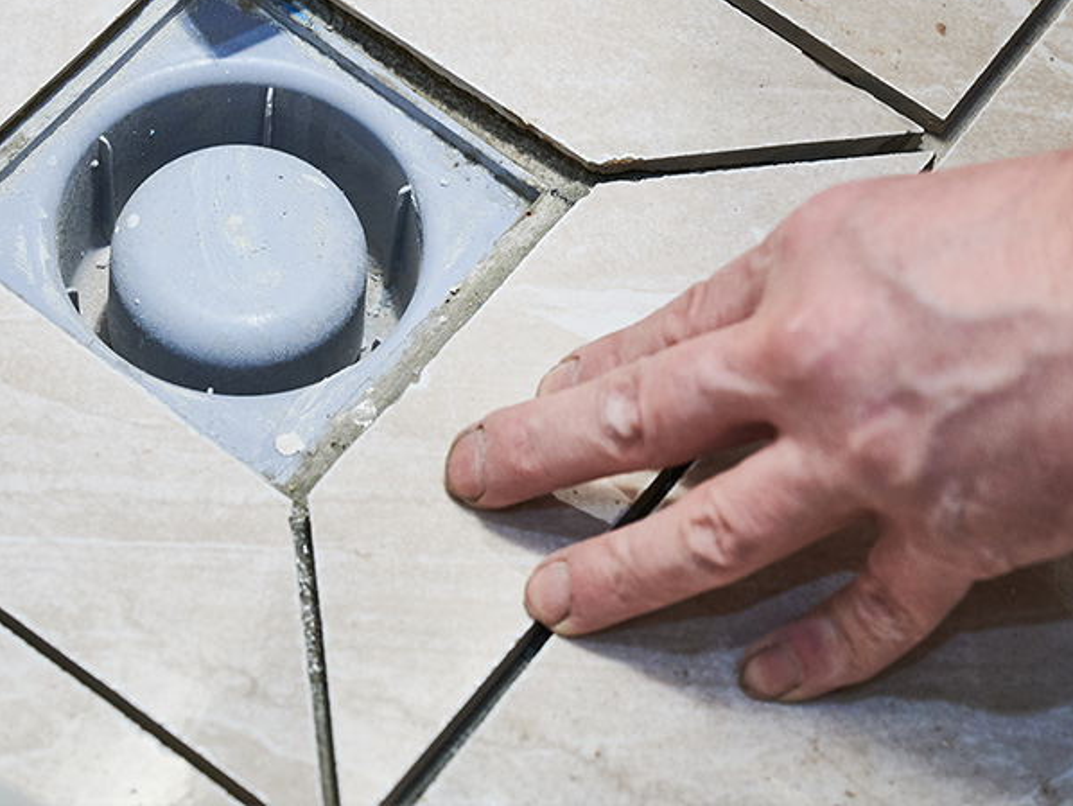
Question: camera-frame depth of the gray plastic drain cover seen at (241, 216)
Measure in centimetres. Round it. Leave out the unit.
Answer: 53

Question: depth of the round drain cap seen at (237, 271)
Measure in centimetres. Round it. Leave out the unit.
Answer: 52

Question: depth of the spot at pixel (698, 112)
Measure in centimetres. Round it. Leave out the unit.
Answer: 53

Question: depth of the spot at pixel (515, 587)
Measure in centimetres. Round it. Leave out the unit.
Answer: 48

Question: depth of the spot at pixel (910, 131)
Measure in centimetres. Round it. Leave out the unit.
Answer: 54

